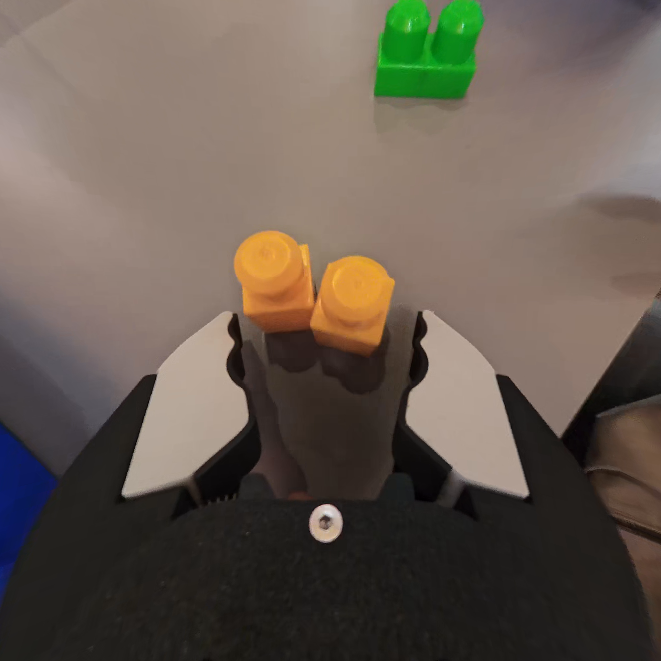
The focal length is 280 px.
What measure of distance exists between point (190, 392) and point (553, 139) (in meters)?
0.263

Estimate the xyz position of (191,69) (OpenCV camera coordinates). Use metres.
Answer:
(-0.104, -0.196, 0.208)

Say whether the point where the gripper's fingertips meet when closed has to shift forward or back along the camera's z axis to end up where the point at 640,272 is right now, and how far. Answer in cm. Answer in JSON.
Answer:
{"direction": "forward", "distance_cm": 2.0}

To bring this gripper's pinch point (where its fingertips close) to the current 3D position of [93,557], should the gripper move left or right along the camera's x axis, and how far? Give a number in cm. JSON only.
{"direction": "left", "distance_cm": 4.0}

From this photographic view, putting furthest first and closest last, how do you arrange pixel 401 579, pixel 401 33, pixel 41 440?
pixel 401 33, pixel 41 440, pixel 401 579

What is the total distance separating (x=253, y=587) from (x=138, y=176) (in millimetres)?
233

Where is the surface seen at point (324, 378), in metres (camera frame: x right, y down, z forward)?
(-0.003, 0.026, 0.152)

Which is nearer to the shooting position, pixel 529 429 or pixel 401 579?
pixel 401 579

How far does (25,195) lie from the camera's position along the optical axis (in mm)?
183

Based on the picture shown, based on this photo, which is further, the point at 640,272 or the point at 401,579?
the point at 640,272

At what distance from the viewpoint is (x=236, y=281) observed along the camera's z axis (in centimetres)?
16.6

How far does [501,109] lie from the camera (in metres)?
0.194

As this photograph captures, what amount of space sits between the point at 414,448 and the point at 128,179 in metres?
0.233

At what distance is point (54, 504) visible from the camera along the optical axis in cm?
5.5

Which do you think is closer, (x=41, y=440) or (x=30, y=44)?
(x=41, y=440)

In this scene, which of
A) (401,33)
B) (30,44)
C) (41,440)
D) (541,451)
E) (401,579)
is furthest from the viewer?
(30,44)

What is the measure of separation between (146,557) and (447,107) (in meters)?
0.270

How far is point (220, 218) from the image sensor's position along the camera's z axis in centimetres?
17.7

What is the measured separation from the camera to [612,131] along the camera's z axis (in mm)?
188

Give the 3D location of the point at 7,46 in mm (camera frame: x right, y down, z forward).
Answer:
(-252, -221, 216)

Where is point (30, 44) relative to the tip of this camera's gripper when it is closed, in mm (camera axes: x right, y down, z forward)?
(-233, -214, 73)

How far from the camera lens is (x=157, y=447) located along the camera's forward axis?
66 mm

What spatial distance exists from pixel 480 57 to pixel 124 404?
309 millimetres

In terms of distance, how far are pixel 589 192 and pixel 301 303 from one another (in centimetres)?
20.1

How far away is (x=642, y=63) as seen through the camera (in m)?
0.202

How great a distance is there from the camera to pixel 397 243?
0.560 feet

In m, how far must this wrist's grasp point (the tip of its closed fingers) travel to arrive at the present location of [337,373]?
0.035
